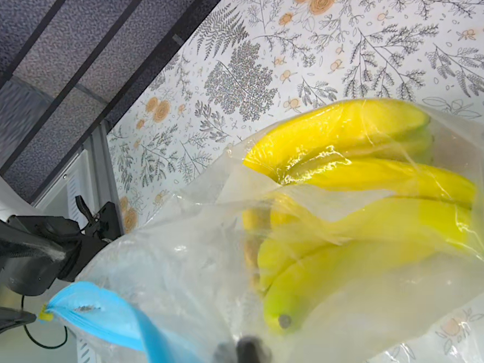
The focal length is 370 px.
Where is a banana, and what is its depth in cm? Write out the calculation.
Position in the image: (372, 126)
Edge pixels: (248, 152), (429, 121)
Span in the image = √((429 − 248)² + (152 − 121)²) = 184 px
Real span ≈ 13.2 cm
Depth = focal length × real span ÷ span in the image = 370 × 13.2 ÷ 184 = 26.5 cm
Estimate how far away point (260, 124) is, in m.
0.463
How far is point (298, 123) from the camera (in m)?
0.281
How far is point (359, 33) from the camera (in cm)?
42.1
